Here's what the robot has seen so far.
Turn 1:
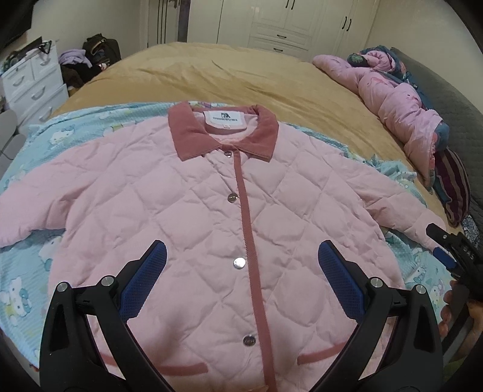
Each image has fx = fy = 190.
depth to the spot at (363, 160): 430 mm.
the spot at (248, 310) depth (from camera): 178 mm.
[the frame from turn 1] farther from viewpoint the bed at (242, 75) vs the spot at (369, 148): The bed at (242, 75).
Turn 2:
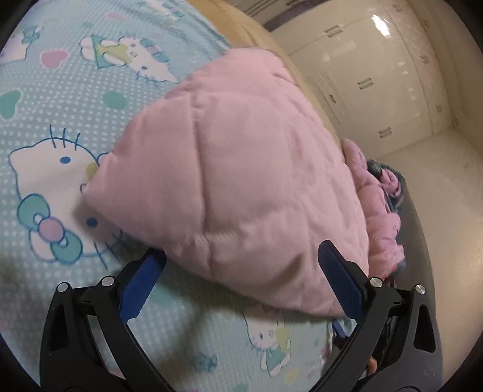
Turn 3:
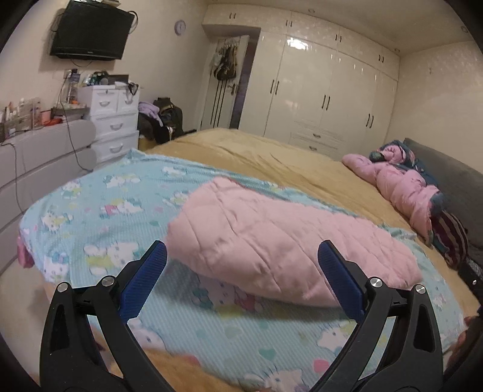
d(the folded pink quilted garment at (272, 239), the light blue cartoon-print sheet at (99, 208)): 424 mm.
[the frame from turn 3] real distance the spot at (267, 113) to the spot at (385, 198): 2052 mm.
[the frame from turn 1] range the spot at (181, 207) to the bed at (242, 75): 647 mm.
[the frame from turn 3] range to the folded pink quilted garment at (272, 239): 302 mm.
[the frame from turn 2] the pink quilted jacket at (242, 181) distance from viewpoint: 94 mm.
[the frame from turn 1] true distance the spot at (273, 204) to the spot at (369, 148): 468 mm.
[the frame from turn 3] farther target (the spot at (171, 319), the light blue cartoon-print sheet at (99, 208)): The light blue cartoon-print sheet at (99, 208).
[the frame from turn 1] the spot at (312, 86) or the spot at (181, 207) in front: The spot at (181, 207).
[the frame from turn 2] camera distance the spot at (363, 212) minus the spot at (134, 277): 985 mm.
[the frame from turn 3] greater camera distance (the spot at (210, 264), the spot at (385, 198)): The spot at (385, 198).
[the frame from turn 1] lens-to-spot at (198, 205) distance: 259 mm.
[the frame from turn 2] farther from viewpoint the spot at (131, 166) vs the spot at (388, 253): The spot at (388, 253).
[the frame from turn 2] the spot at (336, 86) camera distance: 1912 mm.
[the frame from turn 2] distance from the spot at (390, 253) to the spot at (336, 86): 2132 mm.
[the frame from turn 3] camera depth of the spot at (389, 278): 270 mm.
